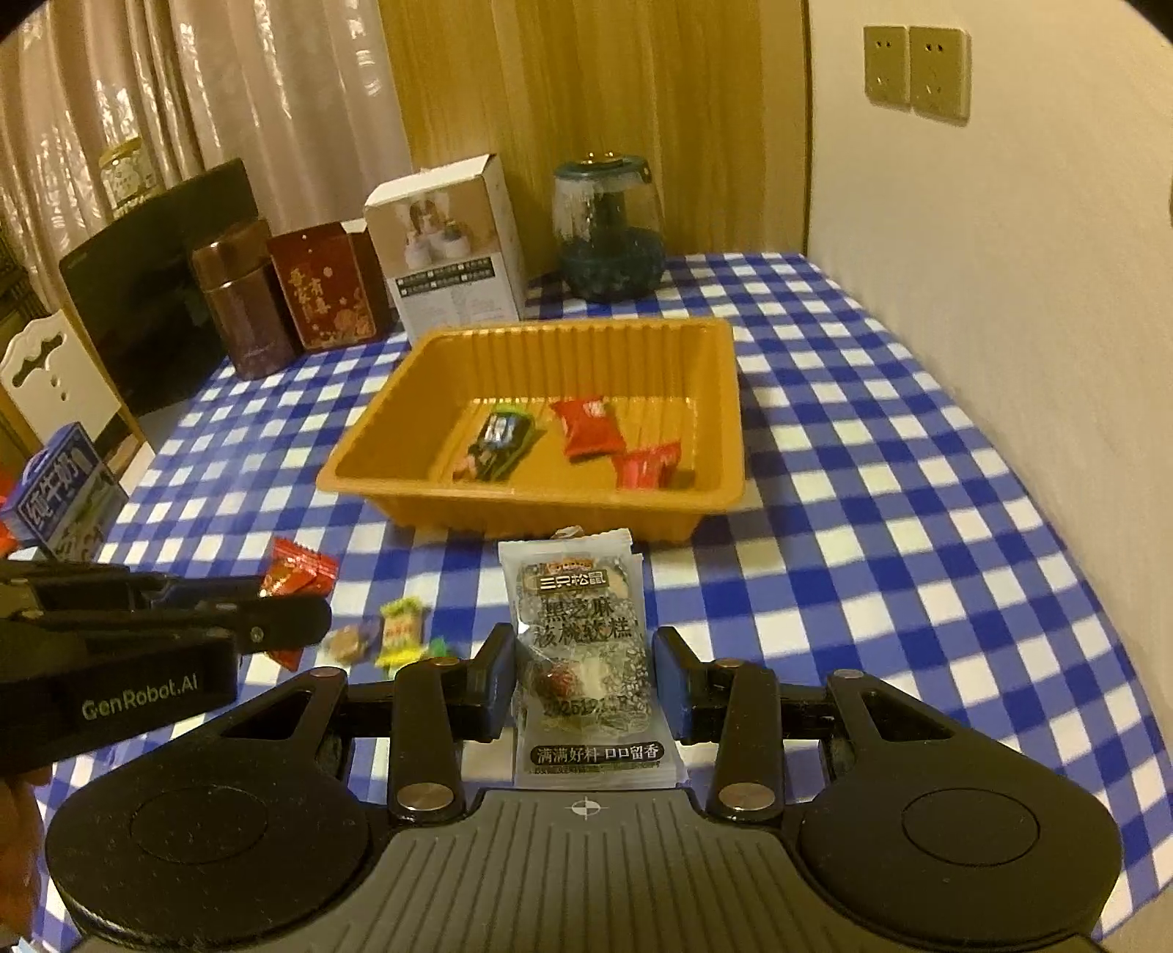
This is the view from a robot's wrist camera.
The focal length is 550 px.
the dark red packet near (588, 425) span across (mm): 40
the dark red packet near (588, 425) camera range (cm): 41.2
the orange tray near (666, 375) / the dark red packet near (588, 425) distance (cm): 8.7
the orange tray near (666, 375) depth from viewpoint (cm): 44.5
